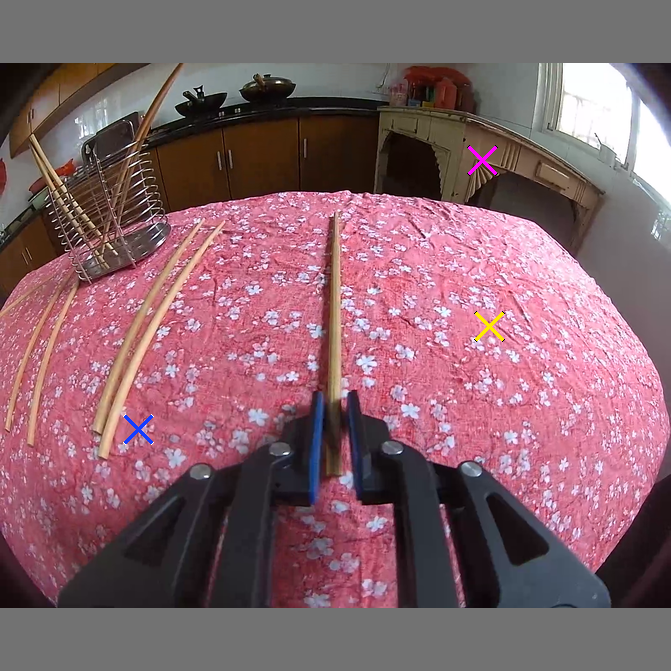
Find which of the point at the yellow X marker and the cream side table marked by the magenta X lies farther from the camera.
The cream side table marked by the magenta X.

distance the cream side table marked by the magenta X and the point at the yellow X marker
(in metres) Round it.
Around 0.59 meters.

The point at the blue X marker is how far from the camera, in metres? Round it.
Around 0.11 meters.

